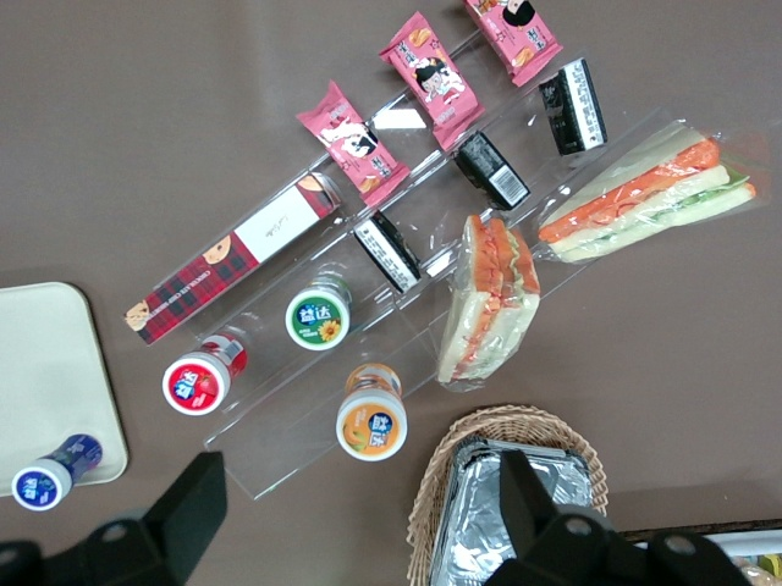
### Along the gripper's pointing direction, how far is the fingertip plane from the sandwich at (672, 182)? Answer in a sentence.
To be level with the sandwich at (672, 182), the gripper must still advance 18.7 centimeters.

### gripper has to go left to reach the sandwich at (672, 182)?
No

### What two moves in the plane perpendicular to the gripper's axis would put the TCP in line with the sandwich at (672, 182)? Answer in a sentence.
Aligning the claw with the sandwich at (672, 182) in the tool frame takes 20.2 centimeters right and 10.8 centimeters up.

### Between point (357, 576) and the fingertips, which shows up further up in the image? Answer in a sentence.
The fingertips are further up in the image.

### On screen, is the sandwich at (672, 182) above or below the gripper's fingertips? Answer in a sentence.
The sandwich at (672, 182) appears above the gripper's fingertips in the picture.

